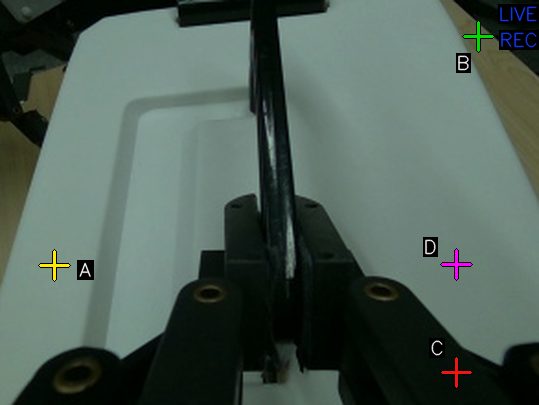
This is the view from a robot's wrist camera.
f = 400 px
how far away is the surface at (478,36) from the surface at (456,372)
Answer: 49.8 centimeters
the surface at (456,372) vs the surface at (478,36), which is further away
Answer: the surface at (478,36)
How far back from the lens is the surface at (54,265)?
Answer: 12.6 centimeters
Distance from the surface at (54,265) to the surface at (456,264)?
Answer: 12.6 centimeters
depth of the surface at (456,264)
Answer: 12.2 centimeters
